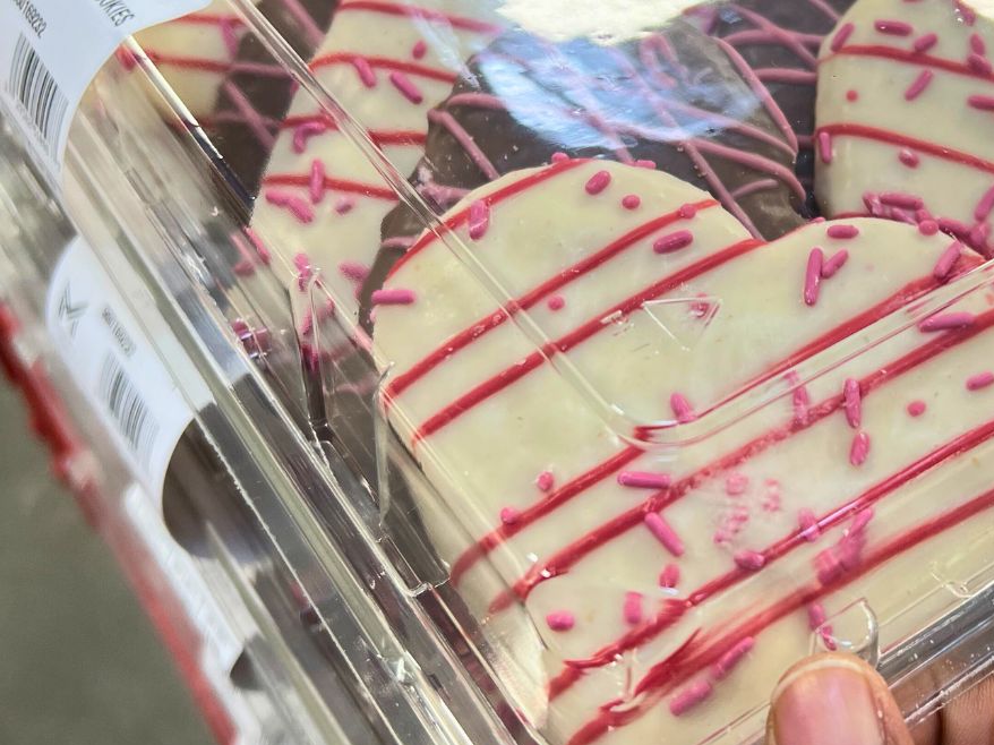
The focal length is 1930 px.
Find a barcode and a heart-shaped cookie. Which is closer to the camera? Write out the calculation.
Barcode: at (128, 408), depth ≈ 26.6 cm
Heart-shaped cookie: at (678, 490), depth ≈ 23.0 cm
Depths: 23.0 < 26.6
Closer: heart-shaped cookie
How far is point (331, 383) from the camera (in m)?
0.25
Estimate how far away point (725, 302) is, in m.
0.24
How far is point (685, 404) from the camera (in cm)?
23.4
